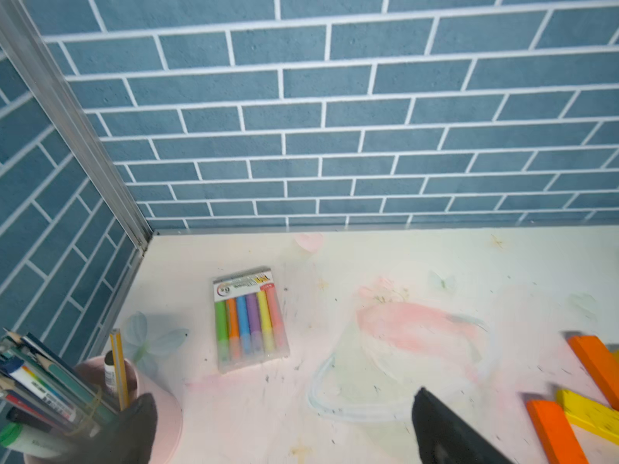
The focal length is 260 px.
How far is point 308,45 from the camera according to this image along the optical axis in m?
0.348

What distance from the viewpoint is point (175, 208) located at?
1.676 feet

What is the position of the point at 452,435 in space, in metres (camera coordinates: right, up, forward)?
(0.038, -0.052, 0.072)

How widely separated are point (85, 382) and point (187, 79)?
363 mm

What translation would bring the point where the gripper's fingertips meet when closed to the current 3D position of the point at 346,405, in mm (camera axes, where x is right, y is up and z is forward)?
(54, -146, 227)

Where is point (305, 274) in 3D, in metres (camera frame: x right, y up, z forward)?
(-0.009, -0.070, 0.450)

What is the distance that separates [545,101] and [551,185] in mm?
161

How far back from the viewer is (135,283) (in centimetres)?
43.3

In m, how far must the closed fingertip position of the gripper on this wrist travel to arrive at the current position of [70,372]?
0.244

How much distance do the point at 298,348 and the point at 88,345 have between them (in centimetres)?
35.3

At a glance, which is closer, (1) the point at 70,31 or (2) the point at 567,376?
(1) the point at 70,31

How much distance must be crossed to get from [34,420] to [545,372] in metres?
0.560

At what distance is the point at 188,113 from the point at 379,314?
1.346 ft

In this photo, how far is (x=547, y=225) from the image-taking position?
55.2 cm

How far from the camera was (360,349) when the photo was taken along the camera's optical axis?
1.200 feet

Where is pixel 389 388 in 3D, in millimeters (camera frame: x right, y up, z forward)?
(100, -187, 333)

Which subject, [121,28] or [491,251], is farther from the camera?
[491,251]

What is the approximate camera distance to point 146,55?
34.0cm

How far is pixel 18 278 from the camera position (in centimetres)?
29.4

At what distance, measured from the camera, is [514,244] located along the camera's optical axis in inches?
19.81

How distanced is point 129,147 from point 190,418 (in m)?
0.404

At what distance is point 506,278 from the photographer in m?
0.452

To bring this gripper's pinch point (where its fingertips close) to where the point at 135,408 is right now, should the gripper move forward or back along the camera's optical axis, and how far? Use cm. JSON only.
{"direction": "back", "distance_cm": 1.7}

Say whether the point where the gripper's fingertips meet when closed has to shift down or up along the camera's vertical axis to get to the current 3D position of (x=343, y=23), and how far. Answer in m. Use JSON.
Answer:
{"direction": "up", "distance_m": 0.292}

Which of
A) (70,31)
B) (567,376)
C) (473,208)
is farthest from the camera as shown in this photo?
(473,208)

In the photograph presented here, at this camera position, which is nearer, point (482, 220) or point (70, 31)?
point (70, 31)

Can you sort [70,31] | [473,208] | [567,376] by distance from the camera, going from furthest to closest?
[473,208], [567,376], [70,31]
